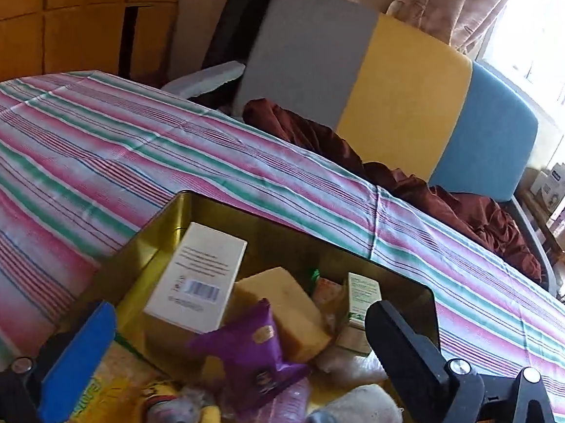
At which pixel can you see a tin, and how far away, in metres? (x=188, y=209), 0.290 m
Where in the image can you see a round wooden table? Not visible.
